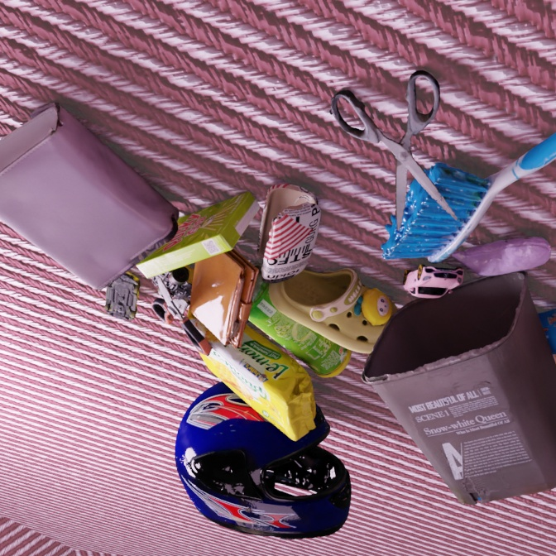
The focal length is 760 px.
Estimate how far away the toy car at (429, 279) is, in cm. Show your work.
Edge pixels: (403, 278), (462, 282)
Real span ≈ 7.3 cm
Span in pixels = √((462 − 403)² + (282 − 278)²) = 59 px
Depth = focal length × real span ÷ span in pixels = 760 × 7.3 ÷ 59 = 94.0 cm
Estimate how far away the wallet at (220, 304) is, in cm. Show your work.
Edge pixels: (234, 249), (233, 347)
Real span ≈ 12.9 cm
Span in pixels = √((234 − 233)² + (347 − 249)²) = 98 px
Depth = focal length × real span ÷ span in pixels = 760 × 12.9 ÷ 98 = 100.0 cm
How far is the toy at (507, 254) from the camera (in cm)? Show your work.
Edge pixels: (457, 260), (549, 244)
Real span ≈ 11.1 cm
Span in pixels = √((549 − 457)² + (260 − 244)²) = 93 px
Depth = focal length × real span ÷ span in pixels = 760 × 11.1 ÷ 93 = 90.7 cm
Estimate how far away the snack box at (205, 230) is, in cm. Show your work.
Edge pixels: (136, 266), (253, 218)
Real span ≈ 15.5 cm
Span in pixels = √((253 − 136)² + (266 − 218)²) = 126 px
Depth = focal length × real span ÷ span in pixels = 760 × 15.5 ÷ 126 = 93.5 cm
